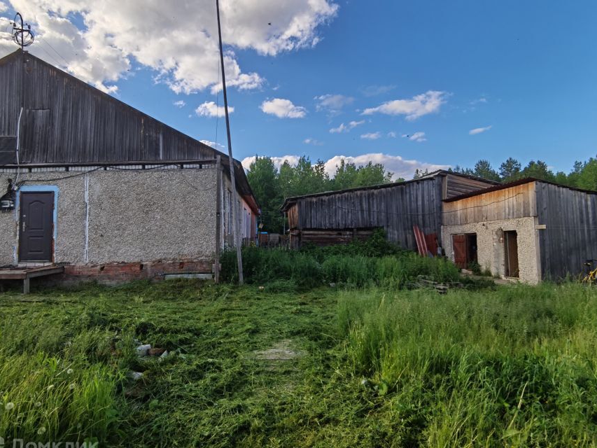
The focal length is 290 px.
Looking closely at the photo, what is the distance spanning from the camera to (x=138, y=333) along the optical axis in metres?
3.69

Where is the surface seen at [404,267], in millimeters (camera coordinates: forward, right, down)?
(9060, 3247, 1351)

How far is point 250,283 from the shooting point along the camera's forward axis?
7.72m

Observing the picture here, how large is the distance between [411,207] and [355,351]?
1272 centimetres

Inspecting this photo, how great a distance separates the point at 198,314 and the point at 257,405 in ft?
9.21

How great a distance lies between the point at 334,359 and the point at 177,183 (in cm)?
643

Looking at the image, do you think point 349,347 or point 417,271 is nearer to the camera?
point 349,347

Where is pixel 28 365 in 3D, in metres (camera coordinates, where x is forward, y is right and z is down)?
(2.28, -2.19, 1.14)

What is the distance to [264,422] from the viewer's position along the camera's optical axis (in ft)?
7.14

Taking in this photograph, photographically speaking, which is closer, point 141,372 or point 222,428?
point 222,428

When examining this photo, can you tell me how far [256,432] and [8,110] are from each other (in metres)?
10.9

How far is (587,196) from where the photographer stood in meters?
9.74

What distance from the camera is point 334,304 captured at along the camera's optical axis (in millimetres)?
5810

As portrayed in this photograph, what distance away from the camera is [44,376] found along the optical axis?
2098 millimetres

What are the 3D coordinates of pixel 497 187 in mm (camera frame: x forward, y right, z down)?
(10461, 7019, -1295)

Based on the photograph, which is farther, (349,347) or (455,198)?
(455,198)

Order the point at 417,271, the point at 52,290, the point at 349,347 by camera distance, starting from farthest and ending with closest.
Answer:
the point at 417,271
the point at 52,290
the point at 349,347

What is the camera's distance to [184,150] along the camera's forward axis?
7.92m

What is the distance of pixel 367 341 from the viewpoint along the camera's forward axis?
3.07 metres

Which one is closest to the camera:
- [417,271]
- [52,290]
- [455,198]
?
[52,290]

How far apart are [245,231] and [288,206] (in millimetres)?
2872

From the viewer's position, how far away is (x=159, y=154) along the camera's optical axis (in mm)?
7898

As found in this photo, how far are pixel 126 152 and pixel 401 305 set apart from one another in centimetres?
794
